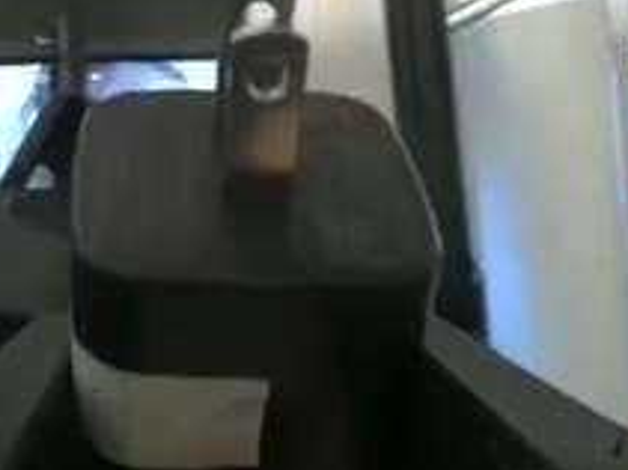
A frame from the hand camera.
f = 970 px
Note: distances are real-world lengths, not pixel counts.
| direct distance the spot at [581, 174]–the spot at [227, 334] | 4.55 m |
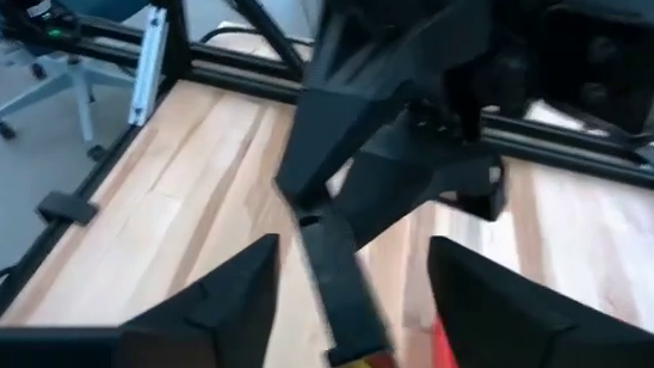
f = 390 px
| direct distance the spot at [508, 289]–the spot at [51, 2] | 0.72 m |
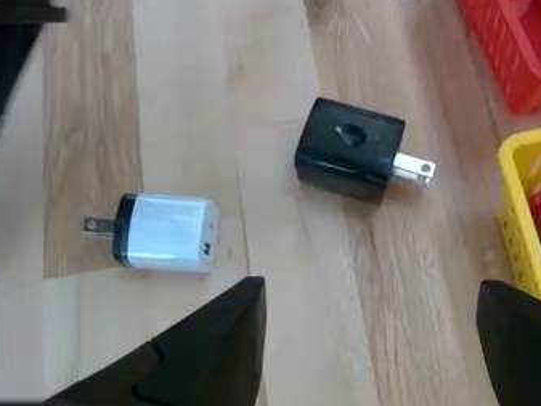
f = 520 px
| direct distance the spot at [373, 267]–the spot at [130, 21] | 0.17 m |
